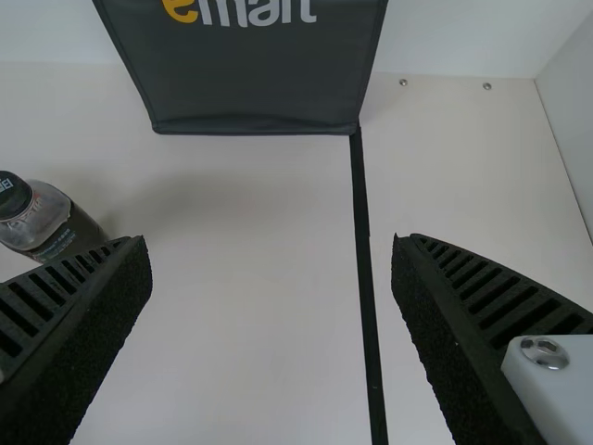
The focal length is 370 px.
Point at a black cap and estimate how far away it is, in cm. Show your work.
Location: (15, 190)
Edges: (16, 175), (16, 215)
Apparent span = 215 − 175 = 40 px
Real span ≈ 3.4 cm
Depth = focal length × real span ÷ apparent span = 370 × 3.4 ÷ 40 = 31.4 cm
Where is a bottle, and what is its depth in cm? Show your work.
Location: (44, 226)
Edges: (30, 257), (60, 191)
Apparent span = √((60 − 30)² + (257 − 191)²) = 72 px
Real span ≈ 6.6 cm
Depth = focal length × real span ÷ apparent span = 370 × 6.6 ÷ 72 = 33.9 cm
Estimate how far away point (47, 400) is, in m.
0.07
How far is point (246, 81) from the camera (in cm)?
43.8
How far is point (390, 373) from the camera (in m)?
0.40
